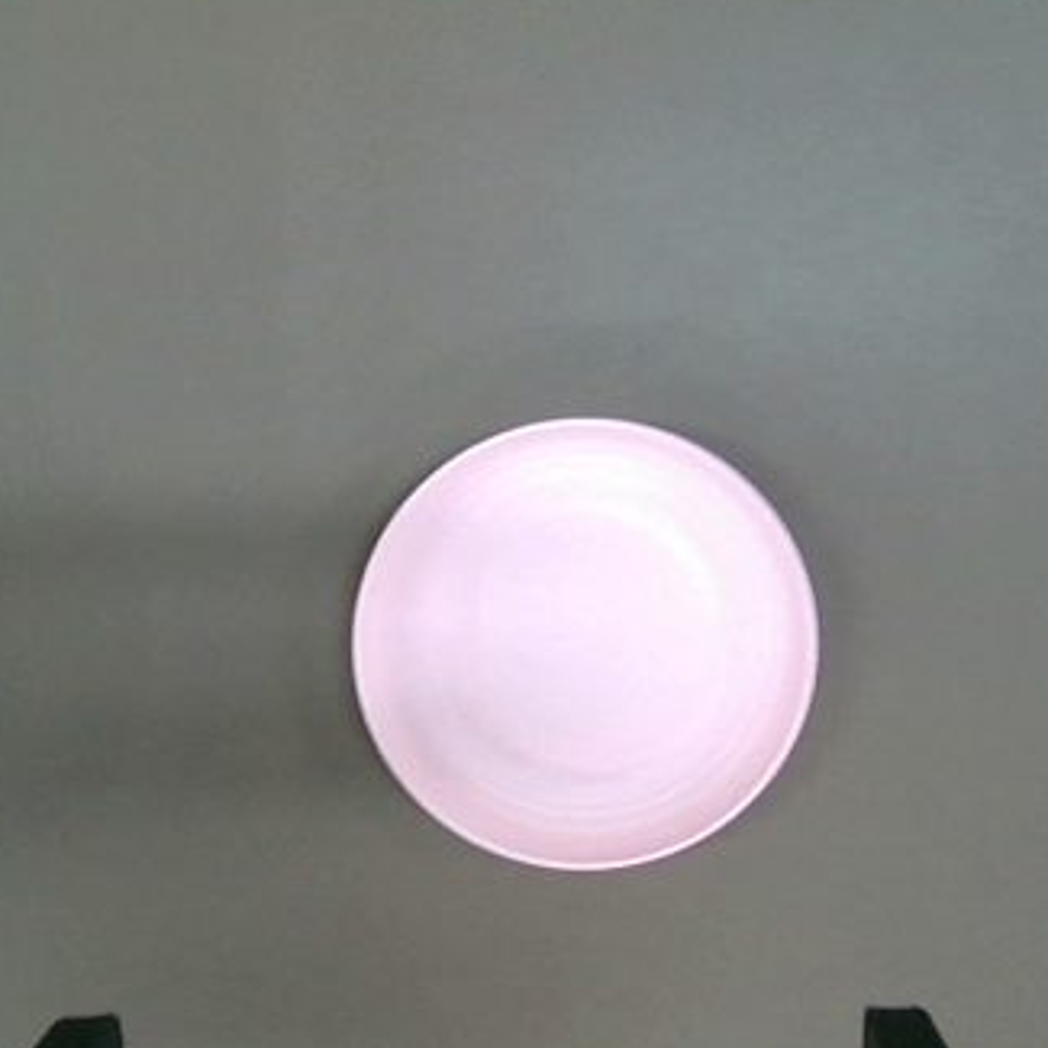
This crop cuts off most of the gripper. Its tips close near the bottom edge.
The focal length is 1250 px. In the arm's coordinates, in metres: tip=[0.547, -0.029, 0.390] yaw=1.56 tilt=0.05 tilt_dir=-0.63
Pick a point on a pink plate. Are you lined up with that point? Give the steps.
Pink plate: pixel (588, 640)
Where the gripper would land: (570, 579)
Offset right in the image ~ 0.008 m
Offset up in the image ~ -0.027 m
Image right, in the arm's axes = (cos(yaw), sin(yaw)) = (cos(1.56), sin(1.56)) = (0.011, 1.000)
Image up, in the arm's axes = (-sin(yaw), cos(yaw)) = (-1.000, 0.011)
Move = offset right * image right + offset up * image up = 0.008 * (0.011, 1.000) + (-0.027) * (-1.000, 0.011) = (0.027, 0.008) m
New position = tip + move = (0.547, -0.029) + (0.027, 0.008) = (0.574, -0.021) m
Distance to move = sqrt(0.027**2 + 0.008**2) = 0.028 m
Lined up (within 0.02 m)? 0.028 >= 0.02, so no
